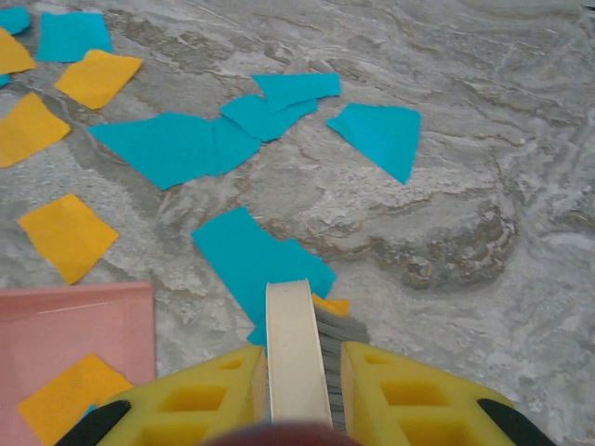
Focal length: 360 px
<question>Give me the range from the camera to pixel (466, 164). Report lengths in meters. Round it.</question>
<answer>0.29 meters</answer>
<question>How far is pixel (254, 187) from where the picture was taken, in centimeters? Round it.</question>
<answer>27 centimeters</answer>
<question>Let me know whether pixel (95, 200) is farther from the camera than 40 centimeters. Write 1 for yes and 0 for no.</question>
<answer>0</answer>
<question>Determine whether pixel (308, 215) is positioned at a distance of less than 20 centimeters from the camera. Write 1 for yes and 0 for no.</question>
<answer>0</answer>
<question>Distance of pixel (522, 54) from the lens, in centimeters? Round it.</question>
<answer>35 centimeters</answer>
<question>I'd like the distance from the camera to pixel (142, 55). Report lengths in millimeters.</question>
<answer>303 millimeters</answer>
